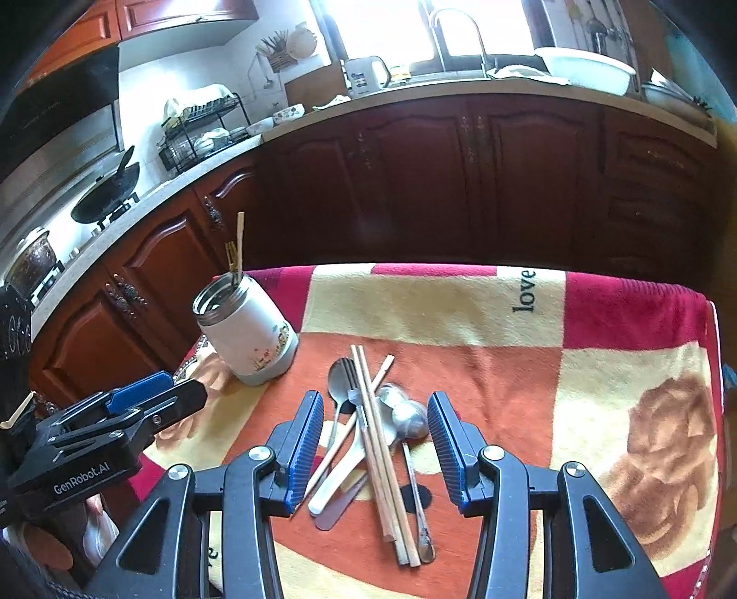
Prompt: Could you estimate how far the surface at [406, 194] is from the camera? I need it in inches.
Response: Its depth is about 36.7 in.

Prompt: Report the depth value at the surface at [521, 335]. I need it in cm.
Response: It's 27.7 cm away.

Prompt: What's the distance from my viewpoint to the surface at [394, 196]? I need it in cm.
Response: Approximately 95.4 cm.

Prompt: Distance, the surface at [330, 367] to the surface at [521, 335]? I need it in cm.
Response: Around 21.9 cm.

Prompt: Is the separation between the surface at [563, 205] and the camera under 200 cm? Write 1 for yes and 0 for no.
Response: 1

